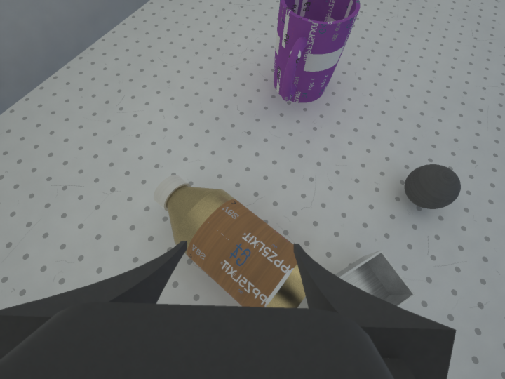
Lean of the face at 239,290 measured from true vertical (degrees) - 37°
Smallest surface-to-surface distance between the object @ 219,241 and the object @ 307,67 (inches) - 4.8 in
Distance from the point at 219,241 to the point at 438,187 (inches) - 7.6 in
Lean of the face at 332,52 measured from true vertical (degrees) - 2°
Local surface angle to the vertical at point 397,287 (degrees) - 0°
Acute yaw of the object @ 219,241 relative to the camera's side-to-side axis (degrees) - 39°
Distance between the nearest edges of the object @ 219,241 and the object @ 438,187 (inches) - 4.7 in
